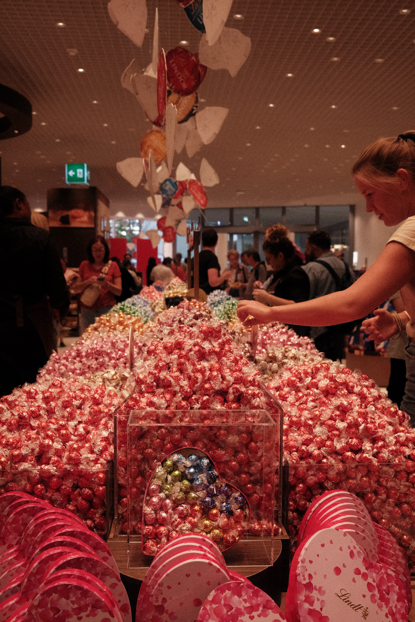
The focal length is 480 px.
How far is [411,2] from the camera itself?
451 centimetres

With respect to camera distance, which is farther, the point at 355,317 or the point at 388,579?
the point at 355,317

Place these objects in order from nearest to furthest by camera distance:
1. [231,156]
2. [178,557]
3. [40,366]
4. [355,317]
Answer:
[178,557] → [355,317] → [40,366] → [231,156]

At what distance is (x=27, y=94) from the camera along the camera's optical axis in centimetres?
686

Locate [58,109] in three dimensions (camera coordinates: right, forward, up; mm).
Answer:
(-2329, 7473, 3168)

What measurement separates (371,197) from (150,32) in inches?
189

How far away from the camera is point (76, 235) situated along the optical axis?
39.2ft

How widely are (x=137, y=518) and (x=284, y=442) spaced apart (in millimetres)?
361

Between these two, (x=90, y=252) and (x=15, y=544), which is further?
(x=90, y=252)

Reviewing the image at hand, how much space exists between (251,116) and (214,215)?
11.3 m

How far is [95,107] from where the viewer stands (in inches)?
291

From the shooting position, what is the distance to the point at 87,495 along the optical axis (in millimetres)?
999

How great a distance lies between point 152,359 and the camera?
123cm

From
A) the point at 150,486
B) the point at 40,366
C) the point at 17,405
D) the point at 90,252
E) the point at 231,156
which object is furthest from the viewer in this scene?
the point at 231,156

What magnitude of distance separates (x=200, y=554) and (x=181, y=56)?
254cm

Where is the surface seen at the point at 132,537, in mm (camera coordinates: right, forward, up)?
(-145, 923, -439)

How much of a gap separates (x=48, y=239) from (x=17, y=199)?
24 centimetres

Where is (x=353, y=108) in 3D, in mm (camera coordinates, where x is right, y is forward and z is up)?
(2251, 7363, 3127)

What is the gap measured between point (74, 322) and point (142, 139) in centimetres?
752

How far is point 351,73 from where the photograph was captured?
6.05 m

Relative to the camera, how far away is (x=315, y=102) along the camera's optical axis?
7.05m

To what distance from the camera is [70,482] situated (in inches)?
39.6

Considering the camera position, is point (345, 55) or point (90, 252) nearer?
point (90, 252)
